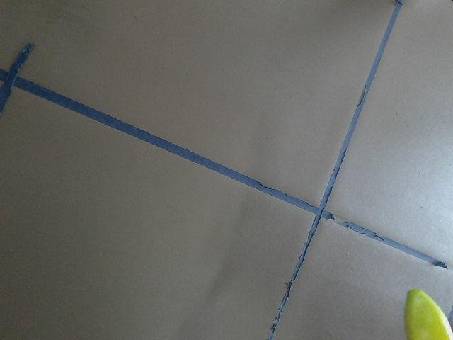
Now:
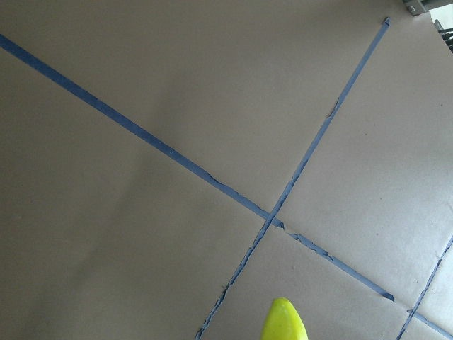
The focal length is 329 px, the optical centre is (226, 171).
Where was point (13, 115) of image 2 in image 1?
[80, 164]
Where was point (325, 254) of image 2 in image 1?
[376, 236]
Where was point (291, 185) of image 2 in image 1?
[334, 177]
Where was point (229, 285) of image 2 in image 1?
[292, 280]
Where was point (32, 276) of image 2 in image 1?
[120, 305]
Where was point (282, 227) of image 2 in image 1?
[332, 217]
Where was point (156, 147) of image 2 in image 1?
[207, 167]
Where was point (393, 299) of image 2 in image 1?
[445, 267]
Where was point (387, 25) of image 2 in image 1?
[400, 4]
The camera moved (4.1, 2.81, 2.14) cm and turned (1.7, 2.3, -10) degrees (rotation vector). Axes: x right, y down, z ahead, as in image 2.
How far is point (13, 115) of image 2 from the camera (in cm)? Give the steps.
In image 1: (80, 164)
Lens distortion: small
Without the rotation = (80, 164) rotated by (-1.7, -2.3, 10) degrees = (67, 147)
Shift in x = 67 − 13 = 54 px
Pixels from centre = 67 − 226 = -159 px
Depth = (focal length × move right − pixels from centre × move ahead) / shift = (329 × 4.1 − (-159) × 2.14) / 54 = (1348.9 − (-340.26)) / 54 = 1689.16 / 54 = 31.3 cm
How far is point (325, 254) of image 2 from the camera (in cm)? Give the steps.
In image 1: (376, 236)
Lens distortion: small
Without the rotation = (376, 236) rotated by (-1.7, -2.3, 10) degrees = (347, 269)
Shift in x = 347 − 325 = 22 px
Pixels from centre = 347 − 226 = 121 px
Depth = (focal length × move right − pixels from centre × move ahead) / shift = (329 × 4.1 − 121 × 2.14) / 22 = (1348.9 − 258.94) / 22 = 1089.96 / 22 = 49.5 cm
